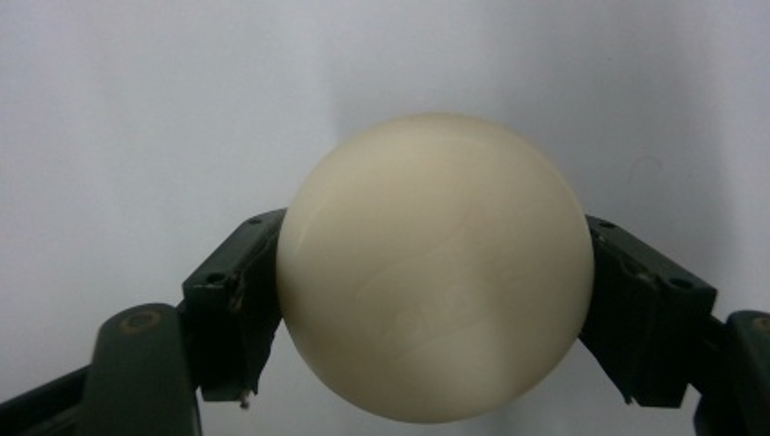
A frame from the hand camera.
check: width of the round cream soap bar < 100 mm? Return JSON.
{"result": true}
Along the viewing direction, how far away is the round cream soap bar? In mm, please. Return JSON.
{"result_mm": 67}
